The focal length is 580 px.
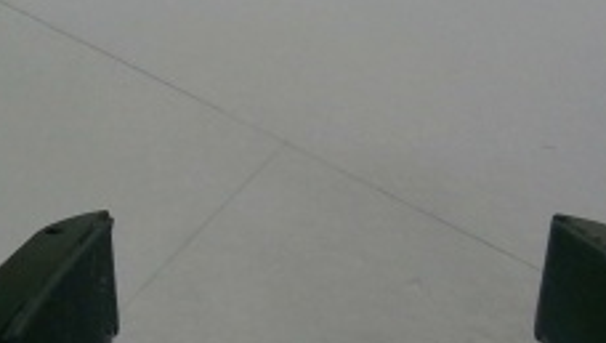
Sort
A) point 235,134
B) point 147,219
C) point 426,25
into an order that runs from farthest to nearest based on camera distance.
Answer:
point 426,25 → point 235,134 → point 147,219

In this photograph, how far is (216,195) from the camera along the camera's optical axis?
7.23 inches

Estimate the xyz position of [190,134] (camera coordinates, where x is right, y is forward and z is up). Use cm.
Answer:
(-4.0, 20.1, 1.3)

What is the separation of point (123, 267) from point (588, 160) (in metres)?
0.151

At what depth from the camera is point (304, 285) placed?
0.531 feet

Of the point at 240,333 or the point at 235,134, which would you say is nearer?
the point at 240,333

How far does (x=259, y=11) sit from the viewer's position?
0.248m

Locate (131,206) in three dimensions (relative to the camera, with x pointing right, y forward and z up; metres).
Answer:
(-0.054, 0.181, -0.011)

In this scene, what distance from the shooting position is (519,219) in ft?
0.580

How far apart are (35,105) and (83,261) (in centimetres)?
15.2

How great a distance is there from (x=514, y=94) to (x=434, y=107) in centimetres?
3.0

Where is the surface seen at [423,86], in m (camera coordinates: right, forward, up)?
(0.044, 0.216, 0.031)

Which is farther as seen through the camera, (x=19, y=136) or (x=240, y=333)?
(x=19, y=136)

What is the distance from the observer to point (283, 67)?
224mm

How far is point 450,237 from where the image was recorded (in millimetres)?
173

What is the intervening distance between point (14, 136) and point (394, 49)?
0.145 metres

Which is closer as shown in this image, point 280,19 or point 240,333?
point 240,333

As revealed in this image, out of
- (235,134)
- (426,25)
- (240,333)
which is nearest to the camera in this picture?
(240,333)

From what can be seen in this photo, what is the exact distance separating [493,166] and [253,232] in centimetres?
8.1

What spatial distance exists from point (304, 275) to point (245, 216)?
0.028 meters

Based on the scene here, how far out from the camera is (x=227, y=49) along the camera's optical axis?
23.2cm

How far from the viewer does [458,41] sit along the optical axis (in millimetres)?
234

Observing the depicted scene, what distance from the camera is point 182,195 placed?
0.603 ft
